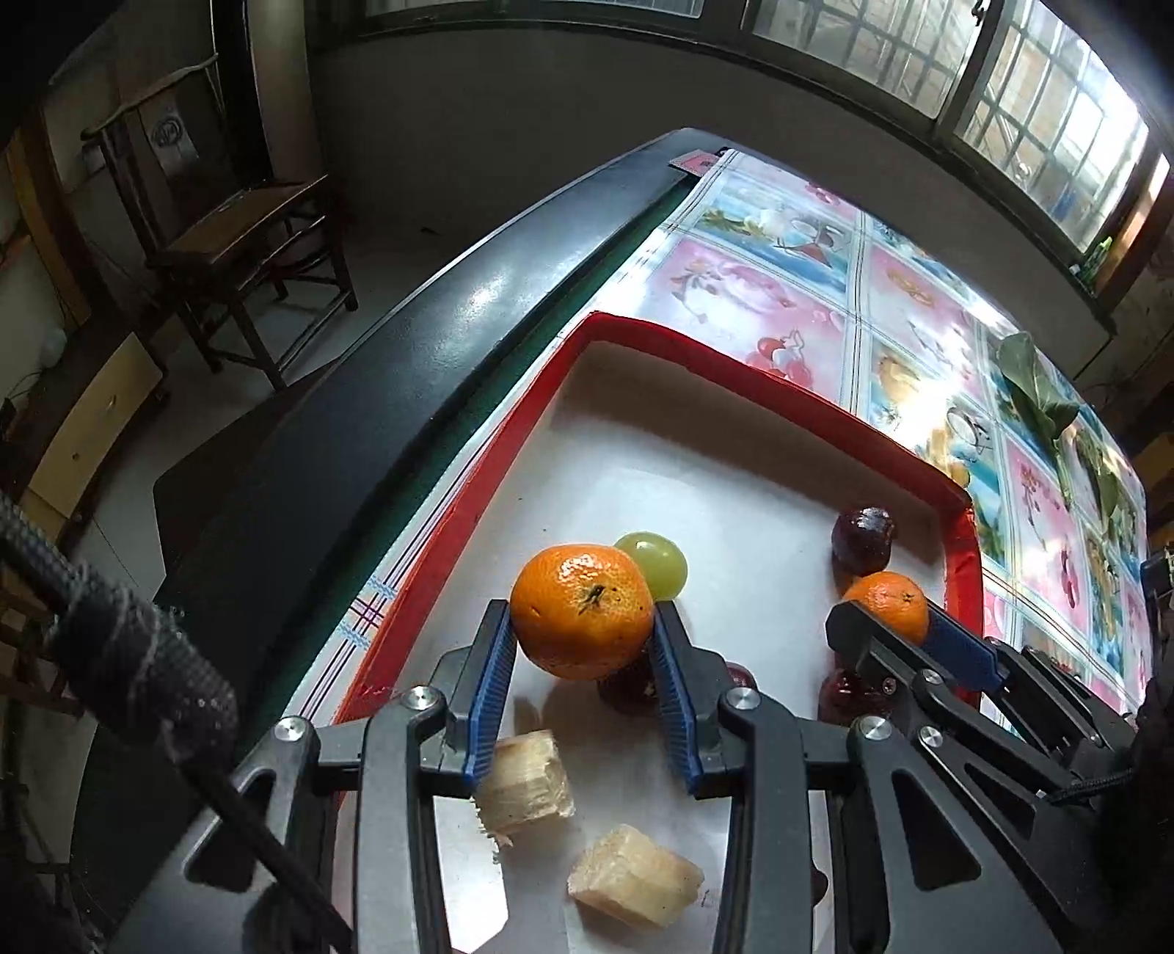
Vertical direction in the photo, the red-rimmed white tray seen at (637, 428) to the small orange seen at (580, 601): down.
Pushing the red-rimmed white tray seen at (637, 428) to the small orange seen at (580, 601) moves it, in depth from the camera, closer
